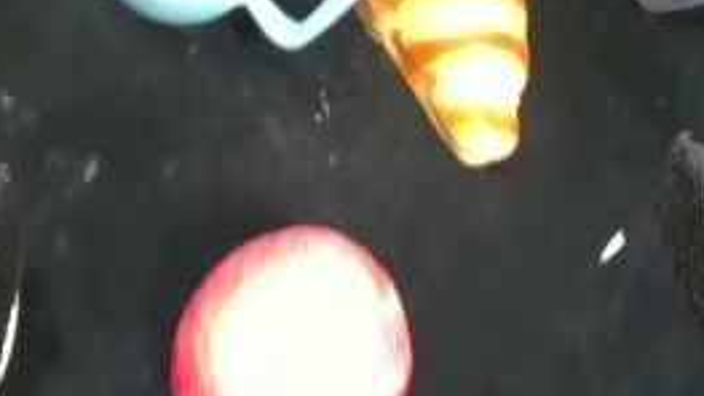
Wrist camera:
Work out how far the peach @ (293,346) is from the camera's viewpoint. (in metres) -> Around 0.233 m.
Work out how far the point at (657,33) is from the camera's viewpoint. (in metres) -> Around 0.457 m.
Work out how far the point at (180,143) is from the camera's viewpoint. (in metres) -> Around 0.302 m.
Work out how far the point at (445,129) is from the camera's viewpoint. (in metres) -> Around 0.360 m.
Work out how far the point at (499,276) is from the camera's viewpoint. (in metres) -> Around 0.352 m.
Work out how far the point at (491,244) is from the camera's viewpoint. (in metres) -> Around 0.355 m.
